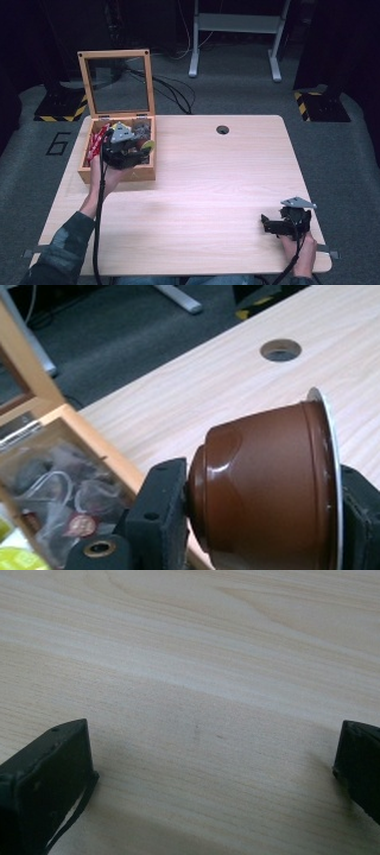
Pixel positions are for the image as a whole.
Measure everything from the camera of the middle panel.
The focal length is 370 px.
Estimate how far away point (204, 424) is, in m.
0.38
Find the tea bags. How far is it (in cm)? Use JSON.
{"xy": [59, 492], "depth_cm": 26.3}
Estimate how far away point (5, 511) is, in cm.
28.3
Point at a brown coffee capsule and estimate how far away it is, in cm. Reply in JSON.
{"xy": [268, 492], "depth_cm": 8.4}
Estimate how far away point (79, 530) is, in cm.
23.9
